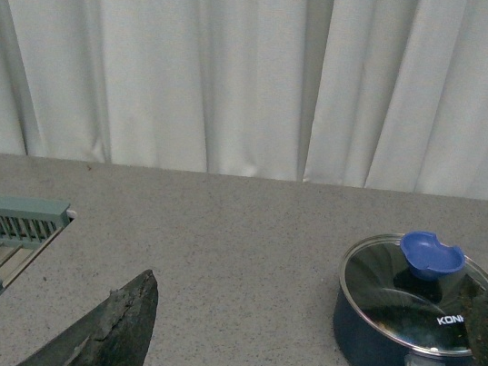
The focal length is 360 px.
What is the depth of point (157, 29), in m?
0.607
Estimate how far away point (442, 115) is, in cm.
65.5
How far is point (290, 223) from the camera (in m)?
0.616
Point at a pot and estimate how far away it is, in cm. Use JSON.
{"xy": [381, 342], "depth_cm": 33.9}
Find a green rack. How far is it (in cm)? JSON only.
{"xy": [18, 226], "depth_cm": 62.9}
